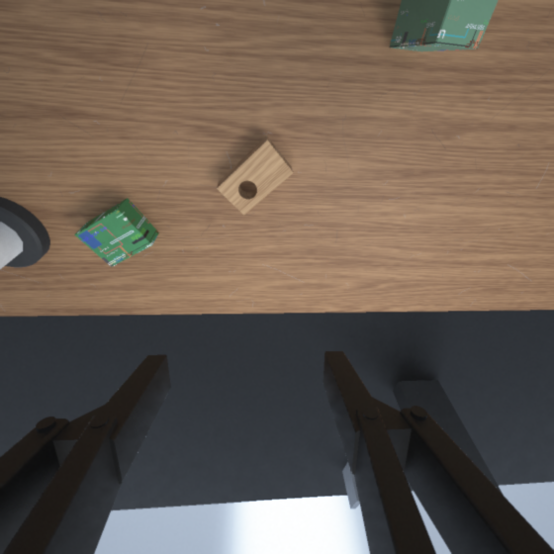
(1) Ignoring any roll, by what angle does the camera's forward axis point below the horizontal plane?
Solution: ~51°
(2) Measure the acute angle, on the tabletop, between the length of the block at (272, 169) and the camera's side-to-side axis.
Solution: ~40°
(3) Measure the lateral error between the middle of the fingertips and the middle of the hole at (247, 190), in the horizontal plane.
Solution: ~0.6 centimeters
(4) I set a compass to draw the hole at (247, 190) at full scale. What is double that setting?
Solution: ~2.1 centimeters
